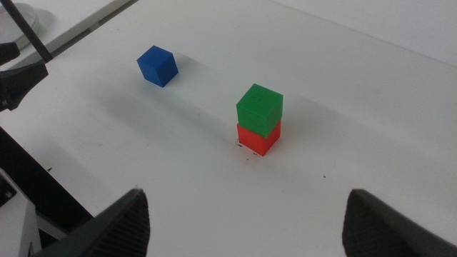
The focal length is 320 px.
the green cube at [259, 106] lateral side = right
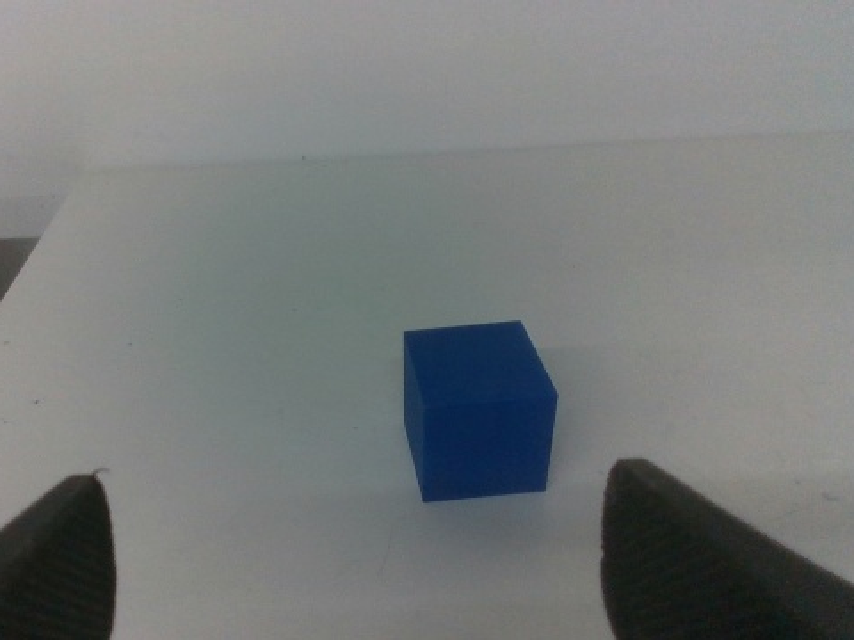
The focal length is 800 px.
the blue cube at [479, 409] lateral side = right
